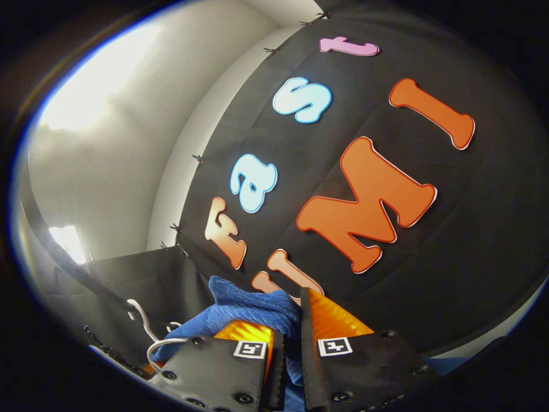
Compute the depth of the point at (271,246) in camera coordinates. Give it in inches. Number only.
27.0

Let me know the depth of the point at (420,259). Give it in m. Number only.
0.412

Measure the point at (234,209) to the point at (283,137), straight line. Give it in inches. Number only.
16.0

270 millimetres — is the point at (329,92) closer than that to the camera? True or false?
false

